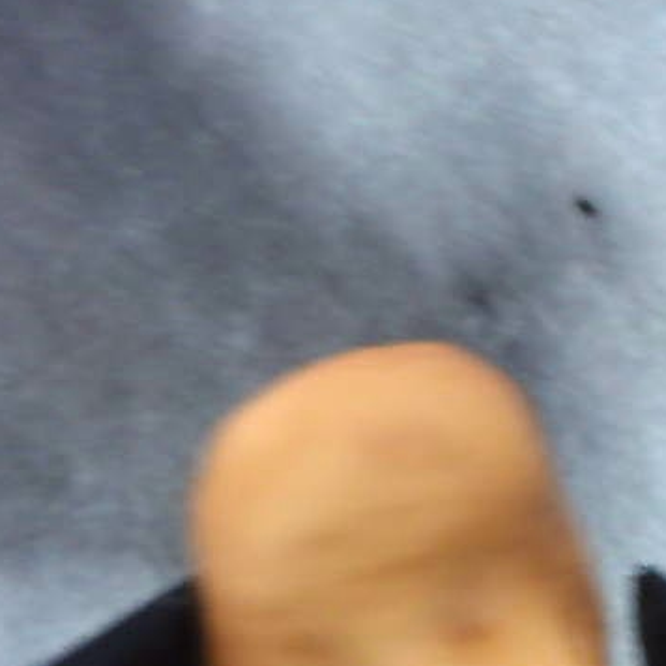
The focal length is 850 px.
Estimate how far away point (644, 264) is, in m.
0.15
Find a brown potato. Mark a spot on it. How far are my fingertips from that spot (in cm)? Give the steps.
Where the fingertips would meet: pixel (421, 597), depth ~ 13.3 cm
Brown potato: pixel (401, 603), depth ~ 9.7 cm
Ahead = object depth - fingertip depth = 9.7 - 13.3 = -3.6 cm
Right of the fingertips ~ -0.2 cm
Down from the fingertips ~ -0.7 cm
Distance = sqrt(ahead**2 + right**2 + down**2) = sqrt((-3.6)**2 + (-0.2)**2 + (-0.7)**2) = 3.7 cm
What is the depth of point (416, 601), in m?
0.10
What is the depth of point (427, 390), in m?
0.10
